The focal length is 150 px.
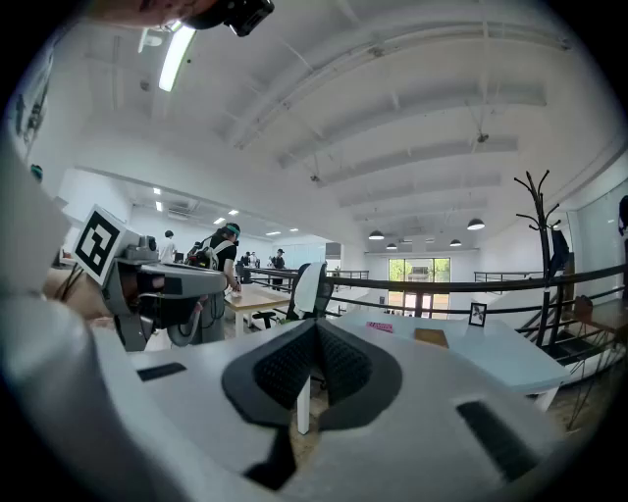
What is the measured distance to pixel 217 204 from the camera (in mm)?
2607

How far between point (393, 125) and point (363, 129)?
67.4 cm

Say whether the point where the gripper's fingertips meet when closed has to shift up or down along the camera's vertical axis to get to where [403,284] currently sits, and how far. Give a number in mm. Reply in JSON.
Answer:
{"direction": "down", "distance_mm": 285}

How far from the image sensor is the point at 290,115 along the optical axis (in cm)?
203.0

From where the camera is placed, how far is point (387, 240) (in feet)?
22.887

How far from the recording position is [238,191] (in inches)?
111.41

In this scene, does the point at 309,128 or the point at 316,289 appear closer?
the point at 316,289

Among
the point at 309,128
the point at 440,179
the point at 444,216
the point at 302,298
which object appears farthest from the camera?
the point at 444,216

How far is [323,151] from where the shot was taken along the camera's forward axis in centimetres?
306.3

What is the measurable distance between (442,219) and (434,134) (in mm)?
4066

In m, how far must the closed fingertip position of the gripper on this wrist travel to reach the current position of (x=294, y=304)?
1.403

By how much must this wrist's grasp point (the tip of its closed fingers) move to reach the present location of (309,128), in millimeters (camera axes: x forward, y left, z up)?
(2270, 120, 2280)

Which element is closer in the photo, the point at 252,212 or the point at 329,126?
the point at 329,126

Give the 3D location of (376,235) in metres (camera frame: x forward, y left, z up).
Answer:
(4.621, -1.955, 0.340)

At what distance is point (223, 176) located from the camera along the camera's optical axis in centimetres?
252.6

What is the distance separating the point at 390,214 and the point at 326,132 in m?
4.054

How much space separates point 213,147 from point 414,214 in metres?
6.307

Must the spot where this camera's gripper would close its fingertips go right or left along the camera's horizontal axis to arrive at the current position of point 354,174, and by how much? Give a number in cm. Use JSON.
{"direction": "right", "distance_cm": 105.8}

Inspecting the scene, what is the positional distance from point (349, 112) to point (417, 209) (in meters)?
4.288

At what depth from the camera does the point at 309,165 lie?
3583 mm

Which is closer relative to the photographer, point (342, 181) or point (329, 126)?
point (329, 126)

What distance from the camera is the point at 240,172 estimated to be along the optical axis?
277.9cm

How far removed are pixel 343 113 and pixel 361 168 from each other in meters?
1.709

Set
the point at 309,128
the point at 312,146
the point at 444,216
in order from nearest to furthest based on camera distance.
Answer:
the point at 309,128 < the point at 312,146 < the point at 444,216

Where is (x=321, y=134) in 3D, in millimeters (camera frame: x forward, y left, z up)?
(2607, -103, 2278)

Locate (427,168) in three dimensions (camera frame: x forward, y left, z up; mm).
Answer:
(3056, -2888, 2035)

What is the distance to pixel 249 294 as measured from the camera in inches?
61.10
